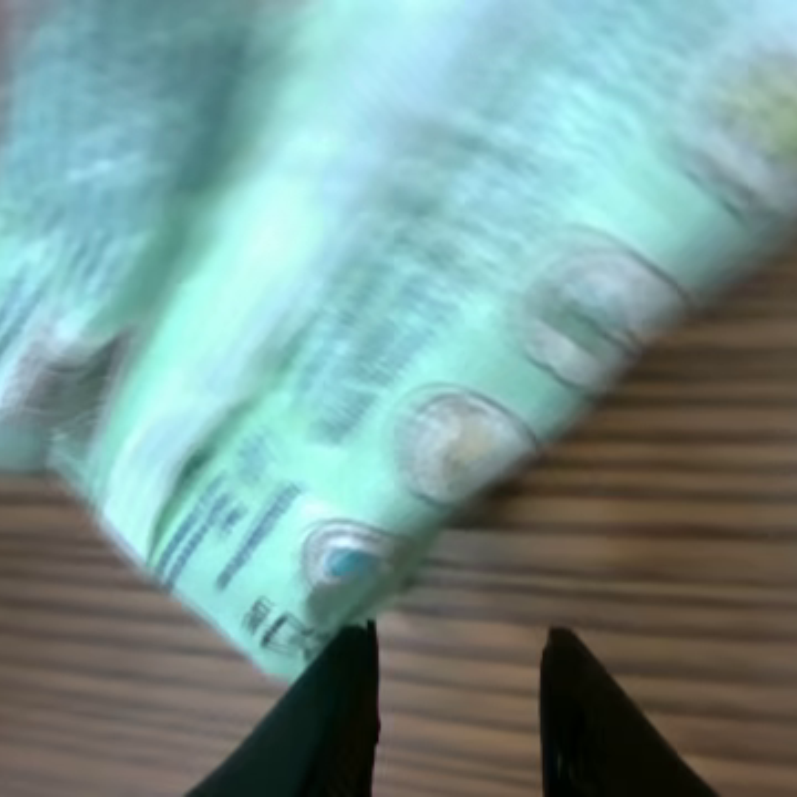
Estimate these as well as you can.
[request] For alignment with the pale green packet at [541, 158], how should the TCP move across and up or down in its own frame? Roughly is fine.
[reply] 1 cm right, 6 cm up
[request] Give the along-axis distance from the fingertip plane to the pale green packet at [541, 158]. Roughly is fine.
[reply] 1 cm
